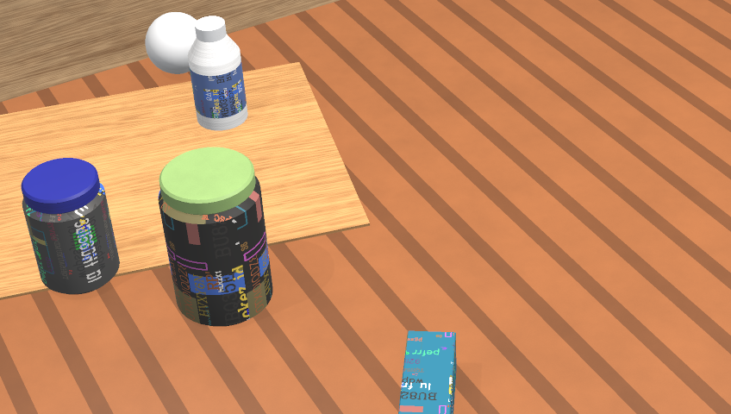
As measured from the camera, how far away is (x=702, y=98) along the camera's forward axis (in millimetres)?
1363

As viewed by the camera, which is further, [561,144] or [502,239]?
[561,144]

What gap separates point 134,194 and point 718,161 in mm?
563

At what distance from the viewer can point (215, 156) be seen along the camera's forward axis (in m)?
1.09

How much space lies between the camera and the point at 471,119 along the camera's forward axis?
4.441 feet

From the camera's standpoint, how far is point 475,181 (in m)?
1.27

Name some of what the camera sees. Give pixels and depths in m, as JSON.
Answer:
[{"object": "ball", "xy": [171, 41], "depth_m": 1.403}]

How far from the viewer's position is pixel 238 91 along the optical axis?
1.34 m

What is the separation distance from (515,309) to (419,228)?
13.9 centimetres

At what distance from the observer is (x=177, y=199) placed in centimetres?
104.4

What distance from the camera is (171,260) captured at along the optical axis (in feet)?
3.59

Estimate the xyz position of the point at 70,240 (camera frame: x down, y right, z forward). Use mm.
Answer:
(28, -249, 1117)

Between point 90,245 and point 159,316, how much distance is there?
8.5cm

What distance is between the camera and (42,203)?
43.20 inches

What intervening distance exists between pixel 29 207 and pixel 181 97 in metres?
0.33

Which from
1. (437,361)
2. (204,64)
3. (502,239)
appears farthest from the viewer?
(204,64)

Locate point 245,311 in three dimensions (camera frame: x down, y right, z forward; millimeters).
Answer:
(88, -101, 1111)

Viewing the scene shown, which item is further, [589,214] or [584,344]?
[589,214]
